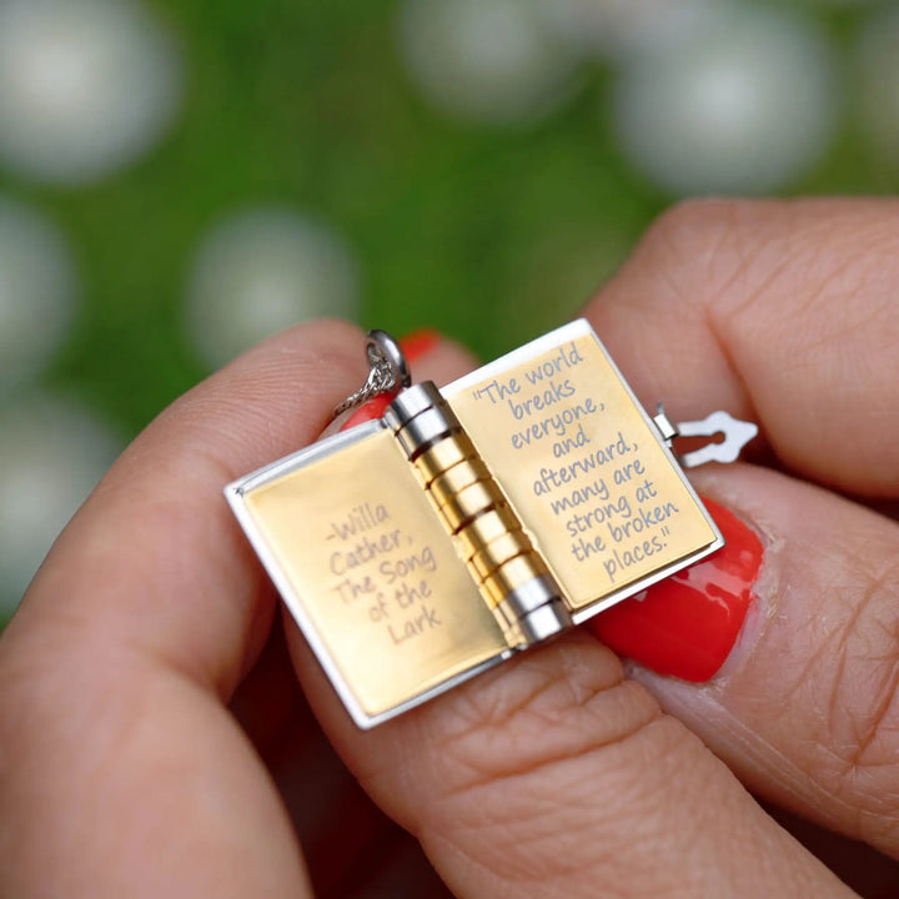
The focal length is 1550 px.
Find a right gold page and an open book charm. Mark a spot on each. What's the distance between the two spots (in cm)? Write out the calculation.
Right gold page: pixel (582, 468), depth ~ 10.8 cm
Open book charm: pixel (473, 520), depth ~ 10.4 cm
Offset in the image plane ~ 0.8 cm
Depth offset = 10.8 - 10.4 = 0.4 cm
Distance = sqrt(offset in the image plane**2 + depth offset**2) = sqrt(0.8**2 + 0.4**2) = 0.9 cm
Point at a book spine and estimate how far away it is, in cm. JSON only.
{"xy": [477, 517], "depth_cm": 10.4}
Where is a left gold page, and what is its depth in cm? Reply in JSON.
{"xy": [372, 574], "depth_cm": 10.3}
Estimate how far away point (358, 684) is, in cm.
10.1
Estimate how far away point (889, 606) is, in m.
0.12
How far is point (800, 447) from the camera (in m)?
0.14
